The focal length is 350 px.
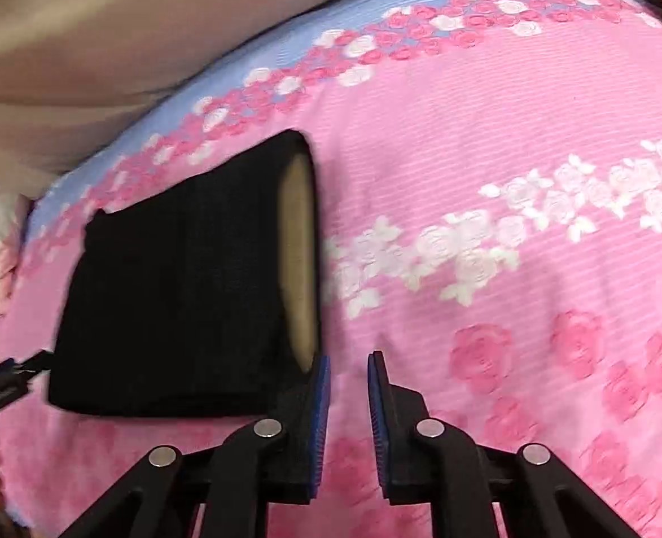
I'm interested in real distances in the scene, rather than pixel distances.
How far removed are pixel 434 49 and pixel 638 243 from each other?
25.6 cm

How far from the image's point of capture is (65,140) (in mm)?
438

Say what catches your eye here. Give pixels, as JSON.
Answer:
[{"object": "pants", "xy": [180, 288]}]

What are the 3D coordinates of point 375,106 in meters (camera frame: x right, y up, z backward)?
(0.038, 0.143, -0.283)

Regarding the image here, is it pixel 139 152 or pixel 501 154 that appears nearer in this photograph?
pixel 501 154

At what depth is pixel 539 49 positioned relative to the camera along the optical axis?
0.776 feet

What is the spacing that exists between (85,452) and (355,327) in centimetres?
32.7

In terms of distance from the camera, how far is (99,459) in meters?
0.25

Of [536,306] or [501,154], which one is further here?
[501,154]

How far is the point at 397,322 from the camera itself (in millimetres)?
193

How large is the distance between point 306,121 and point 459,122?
0.15 m

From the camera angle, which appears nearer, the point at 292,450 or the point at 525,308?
the point at 292,450

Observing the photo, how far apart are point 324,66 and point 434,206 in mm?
239

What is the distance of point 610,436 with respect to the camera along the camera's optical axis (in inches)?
4.68

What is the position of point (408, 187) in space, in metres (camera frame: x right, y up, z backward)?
(0.053, 0.056, -0.230)

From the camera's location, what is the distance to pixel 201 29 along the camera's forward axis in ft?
1.06

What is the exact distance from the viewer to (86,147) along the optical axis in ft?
1.57

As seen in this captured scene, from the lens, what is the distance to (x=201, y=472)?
0.220ft
